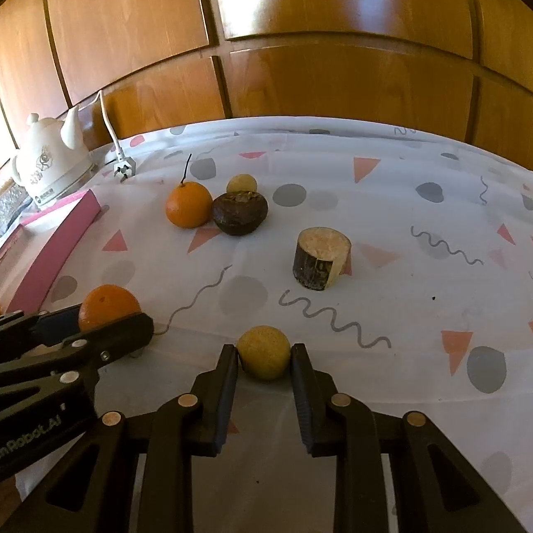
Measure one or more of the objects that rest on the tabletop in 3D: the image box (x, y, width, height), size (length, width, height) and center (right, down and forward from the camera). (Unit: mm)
wooden log piece: [293, 227, 58, 64], [33, 30, 22], [33, -4, 150] mm

